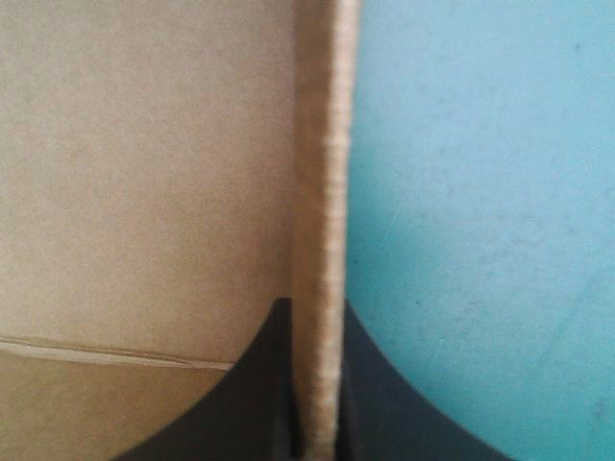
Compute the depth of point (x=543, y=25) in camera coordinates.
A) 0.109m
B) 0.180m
B) 0.180m
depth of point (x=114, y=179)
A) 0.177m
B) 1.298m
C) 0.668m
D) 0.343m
A) 0.177m
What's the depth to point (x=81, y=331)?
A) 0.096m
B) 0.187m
B) 0.187m
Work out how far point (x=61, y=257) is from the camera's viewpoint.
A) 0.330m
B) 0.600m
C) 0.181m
C) 0.181m
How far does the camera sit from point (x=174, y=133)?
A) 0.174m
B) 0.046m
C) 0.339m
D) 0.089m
A) 0.174m
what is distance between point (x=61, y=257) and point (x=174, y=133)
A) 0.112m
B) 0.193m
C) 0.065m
C) 0.065m
